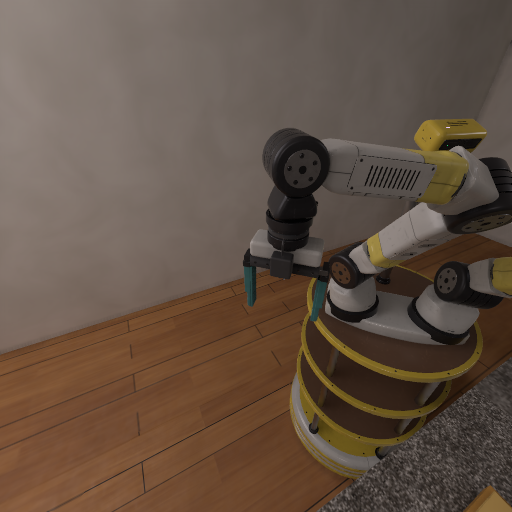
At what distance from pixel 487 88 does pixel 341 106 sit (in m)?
2.057

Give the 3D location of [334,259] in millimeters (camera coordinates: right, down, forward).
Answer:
(244, 11, 776)

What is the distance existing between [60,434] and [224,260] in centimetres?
151.6

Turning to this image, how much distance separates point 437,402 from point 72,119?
207.0 cm

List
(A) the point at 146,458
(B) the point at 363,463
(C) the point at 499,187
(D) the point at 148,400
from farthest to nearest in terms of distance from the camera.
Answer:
(D) the point at 148,400
(A) the point at 146,458
(B) the point at 363,463
(C) the point at 499,187

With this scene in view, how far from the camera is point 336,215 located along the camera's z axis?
103.99 inches

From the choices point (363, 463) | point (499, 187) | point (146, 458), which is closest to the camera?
point (499, 187)

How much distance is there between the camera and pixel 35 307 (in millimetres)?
1722

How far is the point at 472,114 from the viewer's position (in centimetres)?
282.5

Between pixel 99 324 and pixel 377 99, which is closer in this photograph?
pixel 99 324

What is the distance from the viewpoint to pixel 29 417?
4.706 ft

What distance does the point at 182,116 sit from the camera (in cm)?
154.9

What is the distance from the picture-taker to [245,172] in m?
1.927

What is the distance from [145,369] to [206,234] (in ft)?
3.491

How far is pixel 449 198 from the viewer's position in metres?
0.355

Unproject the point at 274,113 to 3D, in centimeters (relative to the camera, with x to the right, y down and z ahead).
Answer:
(13.4, -102.9, 179.9)

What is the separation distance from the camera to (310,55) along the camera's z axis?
1711 millimetres

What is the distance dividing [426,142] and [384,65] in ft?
6.222

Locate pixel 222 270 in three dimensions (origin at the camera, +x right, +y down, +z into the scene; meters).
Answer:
(-0.311, 0.134, 2.312)

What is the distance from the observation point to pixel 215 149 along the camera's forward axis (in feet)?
5.703

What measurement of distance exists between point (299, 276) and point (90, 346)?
1835 mm

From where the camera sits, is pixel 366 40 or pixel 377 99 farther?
pixel 377 99

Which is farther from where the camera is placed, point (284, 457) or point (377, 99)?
point (377, 99)
